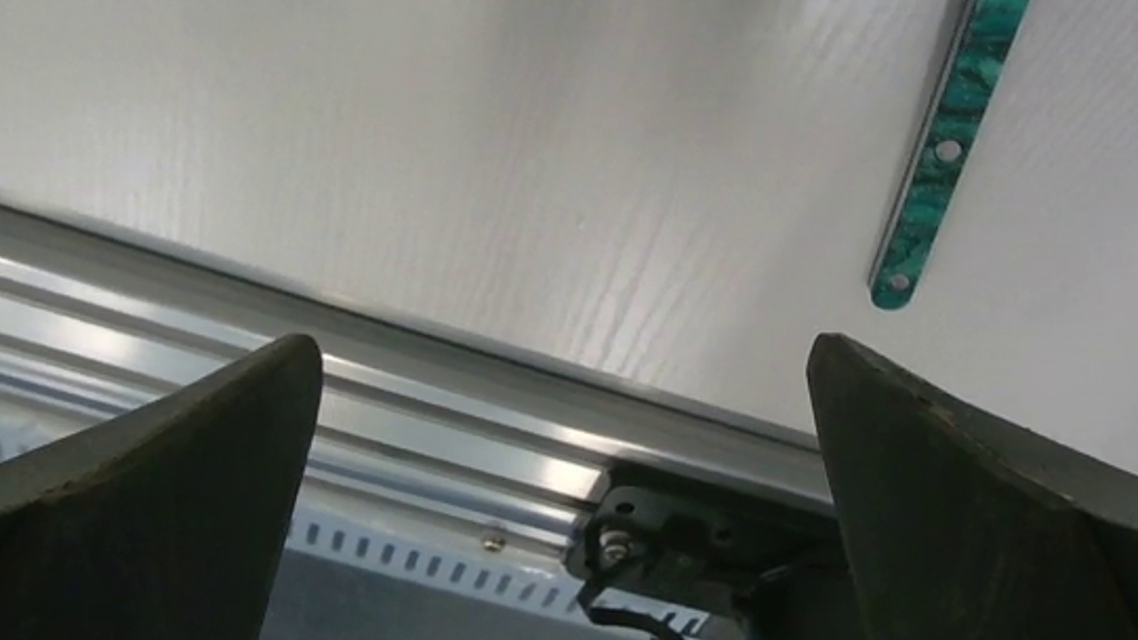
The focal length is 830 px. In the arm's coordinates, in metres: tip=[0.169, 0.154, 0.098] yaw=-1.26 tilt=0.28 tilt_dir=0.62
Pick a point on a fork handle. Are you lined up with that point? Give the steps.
Fork handle: at (964, 108)
Going straight down, the gripper lands at: (597, 117)
Error right in the image ≈ 0.092 m
Error up in the image ≈ 0.011 m
Image right, in the arm's axes = (cos(yaw), sin(yaw)) = (cos(-1.26), sin(-1.26)) = (0.306, -0.952)
Image up, in the arm's axes = (-sin(yaw), cos(yaw)) = (0.952, 0.306)
Move = error right × image right + error up × image up = 0.092 × (0.306, -0.952) + 0.011 × (0.952, 0.306) = (0.039, -0.084) m
New position = tip + move = (0.169, 0.154) + (0.039, -0.084) = (0.208, 0.070) m
Length of the move = √(0.039² + (-0.084)²) = 0.093 m
Lined up (within 0.02 m)? 0.093 ≥ 0.02, so no
